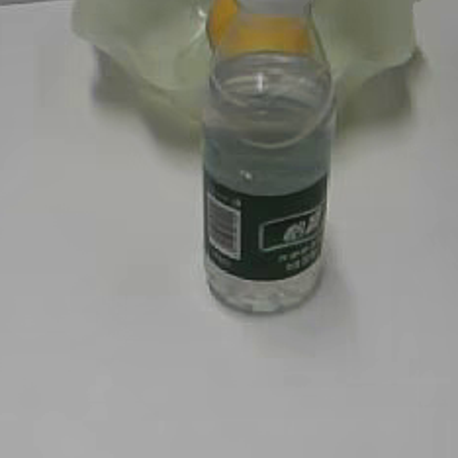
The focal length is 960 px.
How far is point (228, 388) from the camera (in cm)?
44.3
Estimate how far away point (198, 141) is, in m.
0.566
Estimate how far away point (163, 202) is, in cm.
53.0
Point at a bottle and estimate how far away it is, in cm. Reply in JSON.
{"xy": [271, 91], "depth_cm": 38.9}
